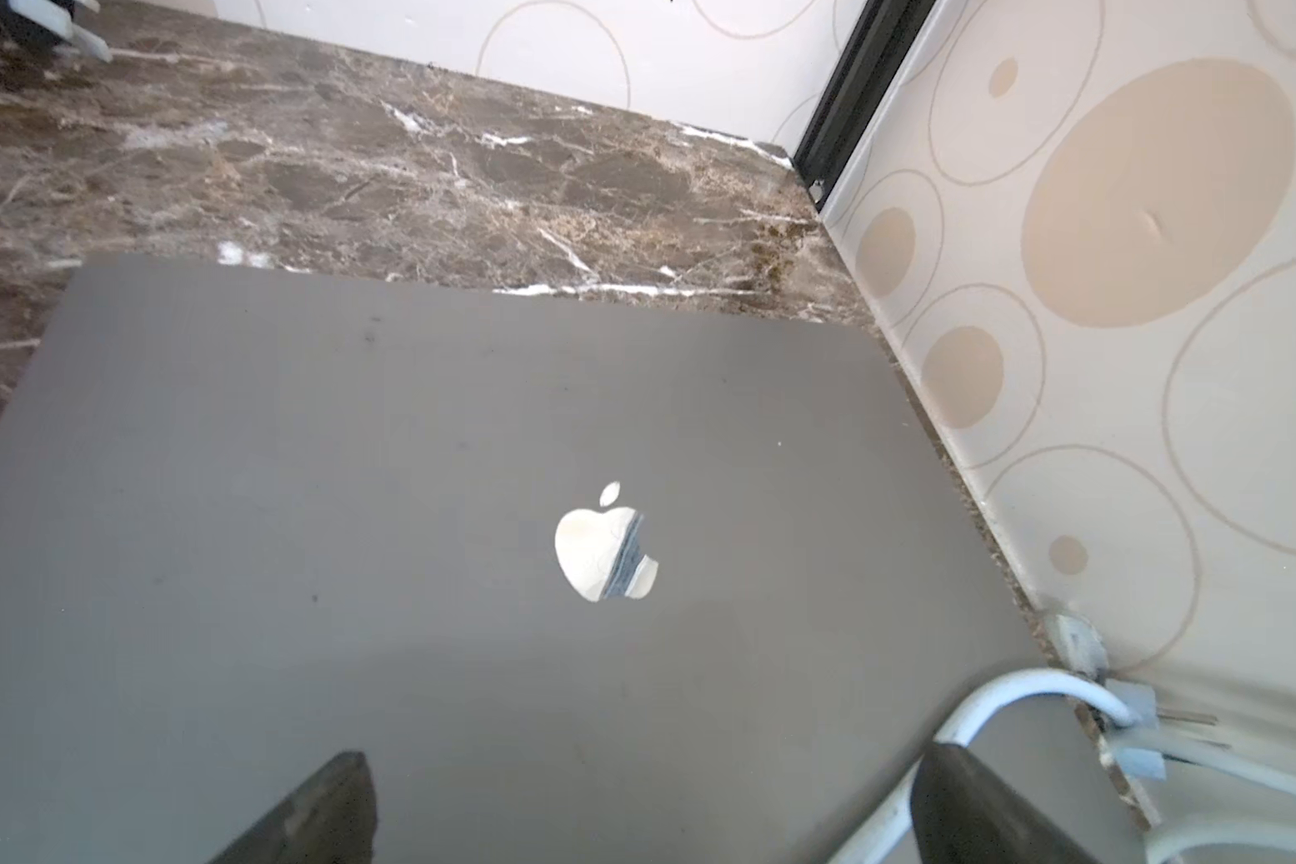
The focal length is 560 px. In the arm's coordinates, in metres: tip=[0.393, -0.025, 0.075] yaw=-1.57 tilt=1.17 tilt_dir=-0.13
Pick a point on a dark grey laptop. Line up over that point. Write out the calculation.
Dark grey laptop: at (457, 496)
Spot straight below the gripper: (592, 824)
Gap right in the image: about -0.047 m
Gap up in the image: about 0.076 m
Image right, in the arm's axes = (cos(yaw), sin(yaw)) = (cos(-1.57), sin(-1.57)) = (0.001, -1.000)
Image up, in the arm's axes = (-sin(yaw), cos(yaw)) = (1.000, 0.001)
Move = gap right * image right + gap up * image up = -0.047 * (0.001, -1.000) + 0.076 * (1.000, 0.001) = (0.076, 0.047) m
Target = tip + move = (0.393, -0.025) + (0.076, 0.047) = (0.469, 0.022) m
Length of the move = sqrt(0.076^2 + 0.047^2) = 0.089 m
Lined up to begin with (within 0.02 m)? 0.089 >= 0.02, so no
